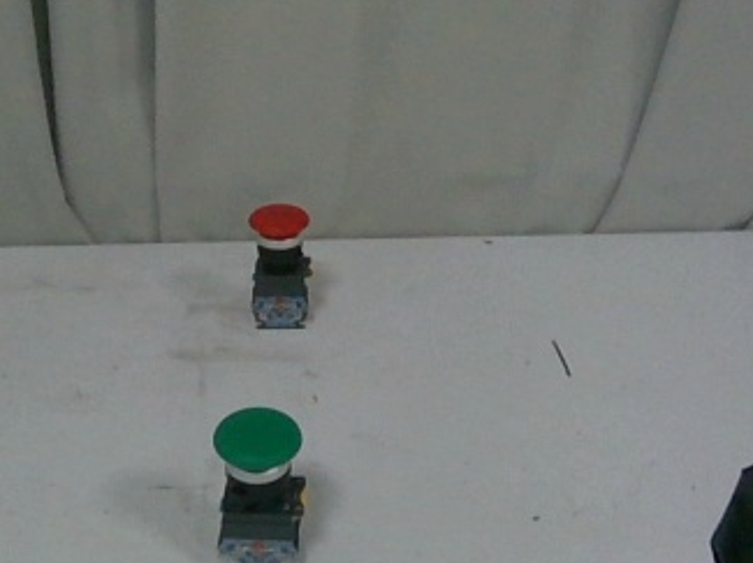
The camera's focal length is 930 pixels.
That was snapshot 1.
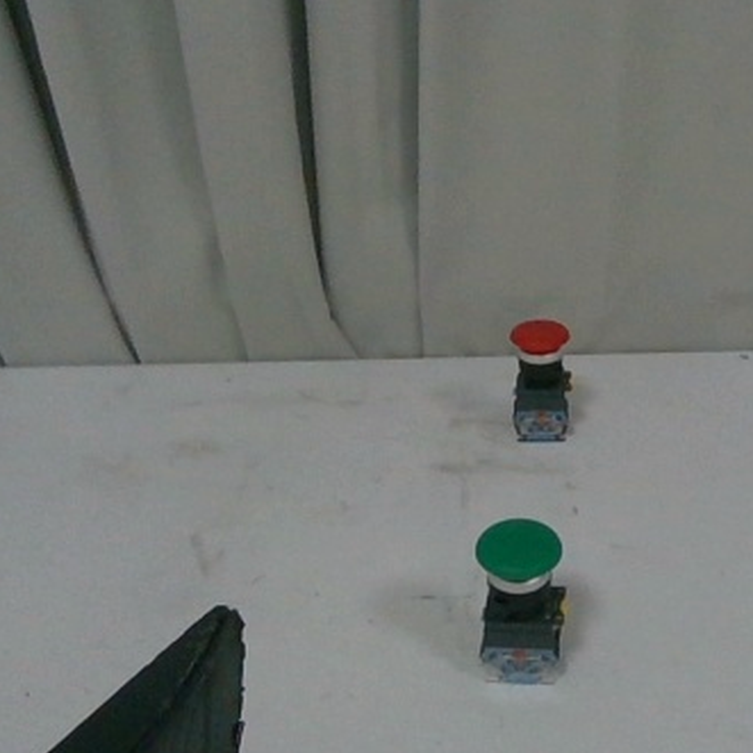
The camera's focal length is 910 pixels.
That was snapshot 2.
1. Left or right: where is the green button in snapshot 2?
Right.
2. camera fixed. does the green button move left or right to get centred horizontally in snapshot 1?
Right.
